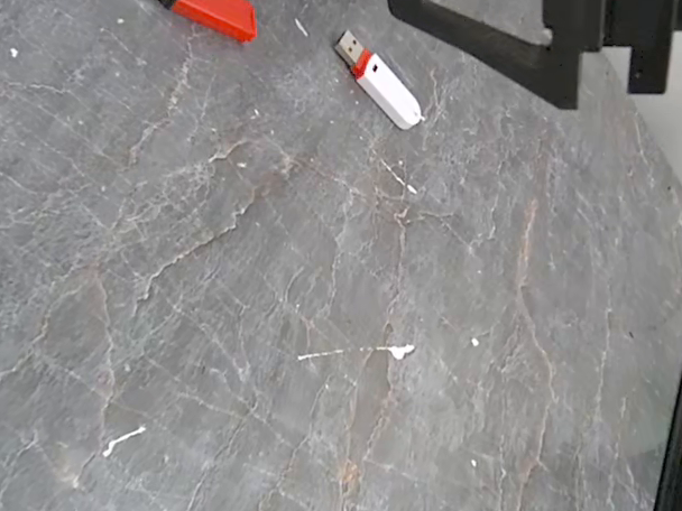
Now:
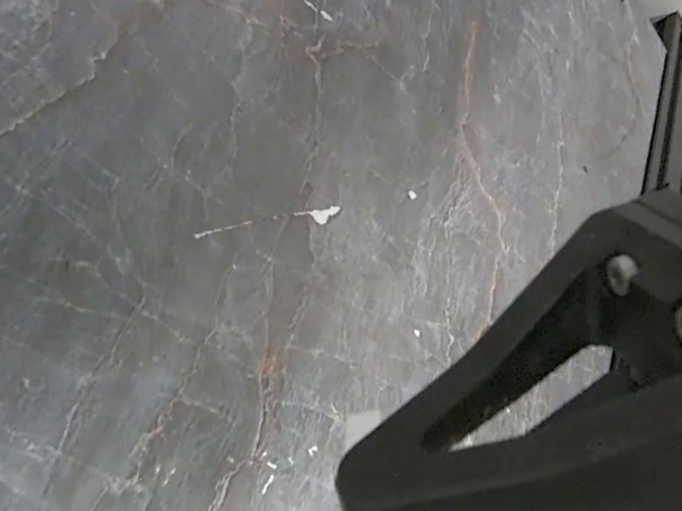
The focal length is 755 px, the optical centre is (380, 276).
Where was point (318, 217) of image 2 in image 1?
[395, 353]
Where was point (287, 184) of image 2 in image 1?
[373, 323]
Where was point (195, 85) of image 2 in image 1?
[307, 238]
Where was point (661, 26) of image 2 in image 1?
out of view
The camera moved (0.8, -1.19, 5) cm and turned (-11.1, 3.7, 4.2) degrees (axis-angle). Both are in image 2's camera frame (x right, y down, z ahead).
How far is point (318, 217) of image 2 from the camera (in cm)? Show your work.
In image 1: (395, 353)
Lens distortion: small
Without the rotation = (395, 353) rotated by (11.1, -3.7, -4.2) degrees = (346, 207)
Parallax in x = 346 - 318 = 28 px
Pixels from centre = 346 - 380 = -34 px
Depth = (focal length * move right - pixels from centre * move ahead) / parallax = (755 * 0.8 - (-34) * 5) / 28 = (604 - (-170)) / 28 = 774 / 28 = 27.6 cm
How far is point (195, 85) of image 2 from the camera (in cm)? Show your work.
In image 1: (307, 238)
Lens distortion: small, but non-square pixels can throw off triangulation
Depth by eye: about 25.1 cm
